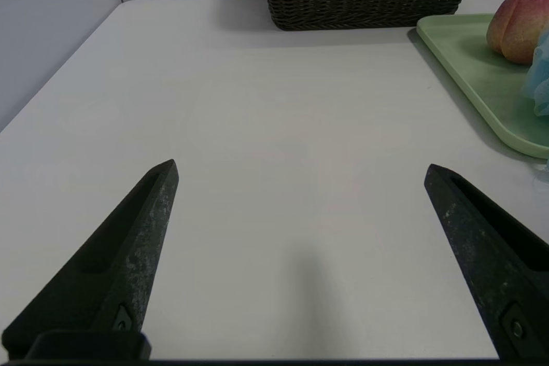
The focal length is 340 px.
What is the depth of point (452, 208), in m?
0.104
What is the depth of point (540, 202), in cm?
21.7
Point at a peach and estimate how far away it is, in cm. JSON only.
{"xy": [532, 11], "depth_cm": 30.7}
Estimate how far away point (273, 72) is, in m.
0.355
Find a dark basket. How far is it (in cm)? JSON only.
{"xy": [304, 11], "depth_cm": 41.1}
